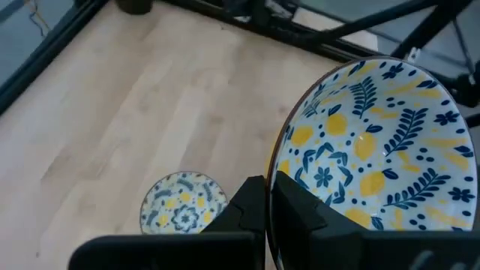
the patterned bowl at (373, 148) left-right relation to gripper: Right.
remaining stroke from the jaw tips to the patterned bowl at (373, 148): 5 centimetres.
